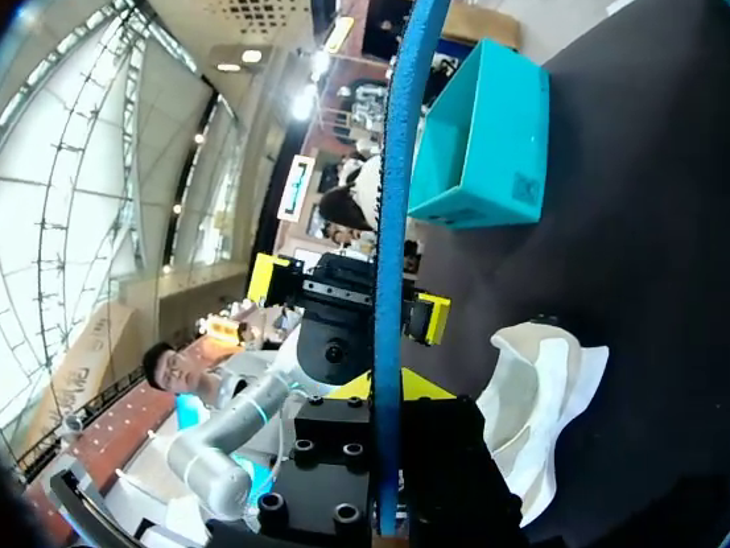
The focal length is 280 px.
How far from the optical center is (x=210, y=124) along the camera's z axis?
489.4 cm

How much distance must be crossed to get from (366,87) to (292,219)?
380.4 centimetres

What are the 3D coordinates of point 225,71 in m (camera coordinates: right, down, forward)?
(-3.338, -4.524, 4.500)

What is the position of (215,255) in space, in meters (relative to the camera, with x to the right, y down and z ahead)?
(-3.809, -0.446, 6.350)

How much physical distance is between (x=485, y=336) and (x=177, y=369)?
1.06m

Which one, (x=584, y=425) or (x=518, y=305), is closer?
(x=584, y=425)

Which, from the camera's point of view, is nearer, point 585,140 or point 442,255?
point 585,140

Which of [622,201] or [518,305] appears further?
[518,305]

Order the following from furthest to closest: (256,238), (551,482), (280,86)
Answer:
(256,238)
(280,86)
(551,482)

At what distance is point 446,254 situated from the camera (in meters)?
0.71

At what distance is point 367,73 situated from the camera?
15.784 ft

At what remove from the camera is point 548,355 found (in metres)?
0.19

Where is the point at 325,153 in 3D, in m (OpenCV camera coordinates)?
(-0.976, -2.813, 6.087)

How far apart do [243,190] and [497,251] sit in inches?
274.25

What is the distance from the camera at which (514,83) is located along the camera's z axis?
1.047 ft

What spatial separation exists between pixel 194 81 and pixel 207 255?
4.19 metres

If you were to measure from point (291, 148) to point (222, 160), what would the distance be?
1.72 meters

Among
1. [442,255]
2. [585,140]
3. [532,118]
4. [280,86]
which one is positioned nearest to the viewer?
[585,140]

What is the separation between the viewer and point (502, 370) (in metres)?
0.25

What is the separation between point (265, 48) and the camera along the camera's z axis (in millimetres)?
4371

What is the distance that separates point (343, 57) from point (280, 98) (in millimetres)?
1779

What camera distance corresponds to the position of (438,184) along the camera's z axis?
0.69 metres

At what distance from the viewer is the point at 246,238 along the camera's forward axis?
6.89 metres
